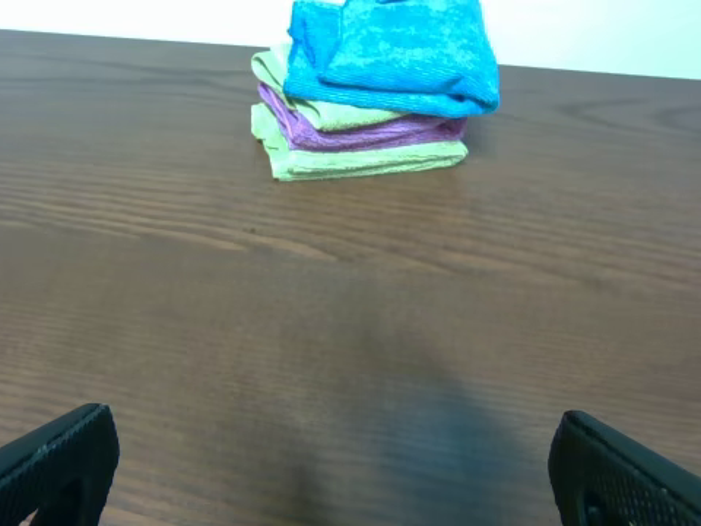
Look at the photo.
To avoid the bright blue cloth near x=387, y=53, does the gripper go right or left?
left
From the camera's view, does the purple cloth near x=412, y=129 sit left or right of the gripper?
right
In this image, which way should the gripper move vertically to get farther from the bright blue cloth near x=387, y=53? Answer up or down.
down
